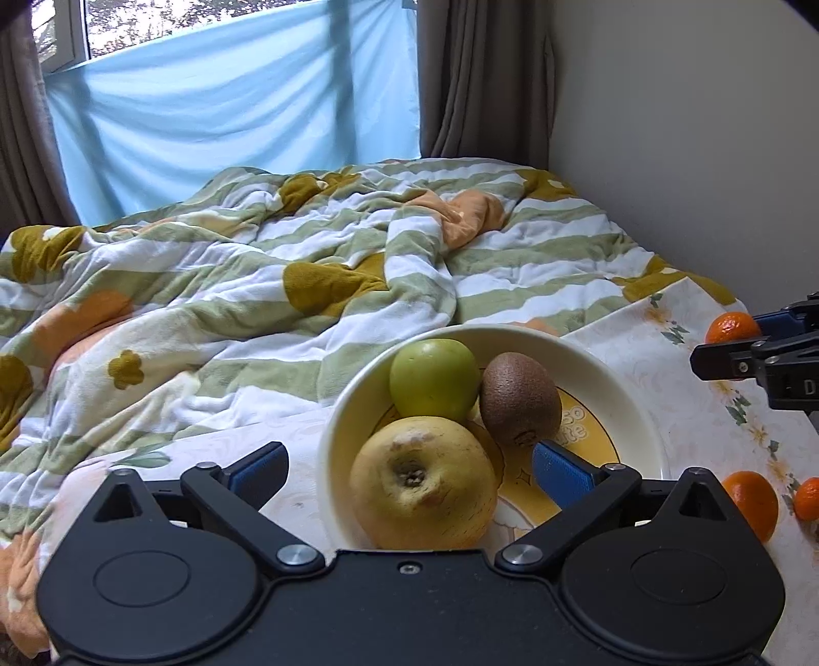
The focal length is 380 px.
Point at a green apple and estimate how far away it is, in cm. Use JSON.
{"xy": [434, 379], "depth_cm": 20.7}
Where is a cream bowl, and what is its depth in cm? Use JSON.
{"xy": [630, 410], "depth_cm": 21.2}
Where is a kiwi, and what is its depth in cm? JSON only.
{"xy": [520, 398], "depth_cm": 20.2}
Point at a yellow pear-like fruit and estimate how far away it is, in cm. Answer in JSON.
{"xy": [424, 495], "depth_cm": 14.8}
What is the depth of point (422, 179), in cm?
94.9
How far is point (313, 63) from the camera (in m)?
0.951
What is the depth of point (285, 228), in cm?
80.8
